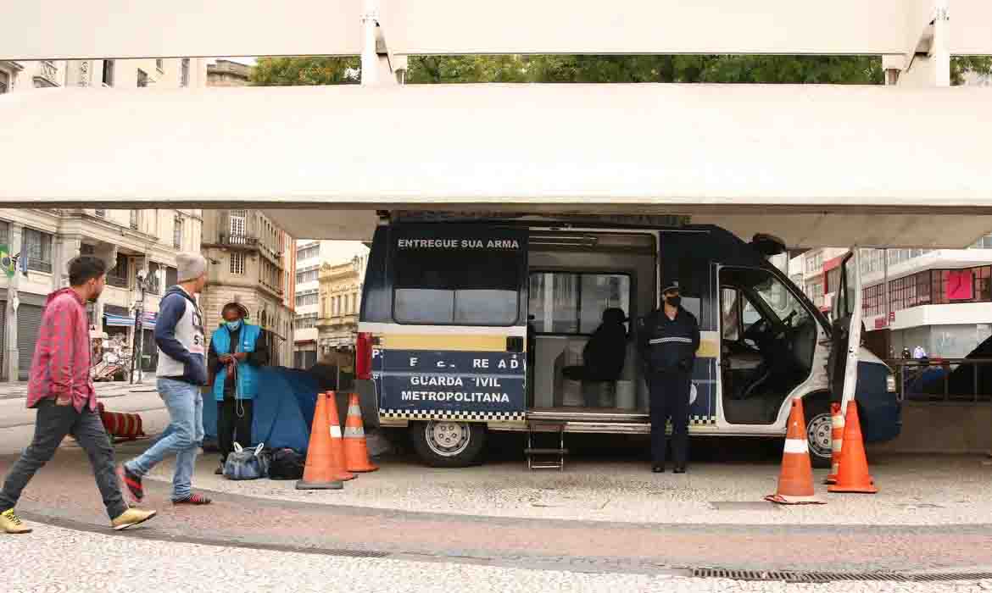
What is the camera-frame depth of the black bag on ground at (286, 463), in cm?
1030.5
